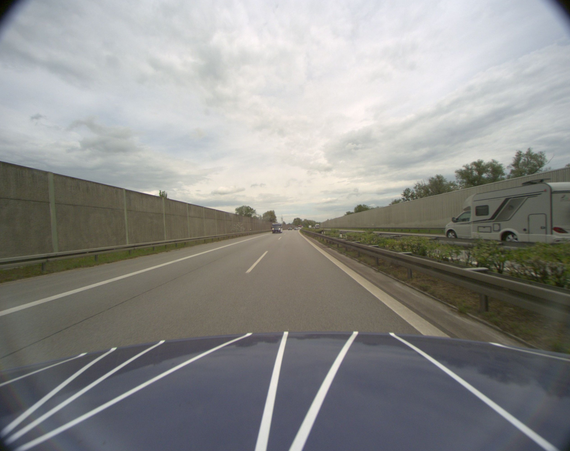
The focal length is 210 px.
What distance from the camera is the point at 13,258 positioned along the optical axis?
8009mm

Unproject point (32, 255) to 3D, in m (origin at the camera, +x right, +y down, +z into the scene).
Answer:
(-10.46, 1.26, 8.60)

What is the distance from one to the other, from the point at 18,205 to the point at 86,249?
3303 mm

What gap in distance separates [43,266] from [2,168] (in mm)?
4254

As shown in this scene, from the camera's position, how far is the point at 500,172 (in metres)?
50.0

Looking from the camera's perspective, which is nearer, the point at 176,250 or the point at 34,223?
the point at 34,223

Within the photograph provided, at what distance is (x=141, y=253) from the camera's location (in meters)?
12.7

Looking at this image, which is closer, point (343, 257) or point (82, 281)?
point (82, 281)

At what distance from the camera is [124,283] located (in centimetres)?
643

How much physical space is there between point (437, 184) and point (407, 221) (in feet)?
171

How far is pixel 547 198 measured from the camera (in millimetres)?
7841

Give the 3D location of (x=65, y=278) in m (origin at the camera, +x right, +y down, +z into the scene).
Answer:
(-7.84, 1.89, 7.37)

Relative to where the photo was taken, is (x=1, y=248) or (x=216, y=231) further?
(x=216, y=231)

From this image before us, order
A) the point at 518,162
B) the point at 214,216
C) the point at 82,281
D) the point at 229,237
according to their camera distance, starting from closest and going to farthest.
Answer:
1. the point at 82,281
2. the point at 214,216
3. the point at 229,237
4. the point at 518,162

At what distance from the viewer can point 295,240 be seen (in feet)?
76.2

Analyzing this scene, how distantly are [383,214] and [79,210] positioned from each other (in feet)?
134

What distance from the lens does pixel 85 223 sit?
1082 centimetres

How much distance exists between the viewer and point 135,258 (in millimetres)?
11569

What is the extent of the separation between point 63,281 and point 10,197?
446cm

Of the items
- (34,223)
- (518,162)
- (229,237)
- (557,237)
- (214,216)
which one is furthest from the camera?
(518,162)

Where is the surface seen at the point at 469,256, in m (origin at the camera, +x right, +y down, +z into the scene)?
(4.09, 0.69, 4.51)

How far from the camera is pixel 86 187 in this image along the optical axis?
11.0 meters

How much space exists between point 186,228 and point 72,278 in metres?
13.8
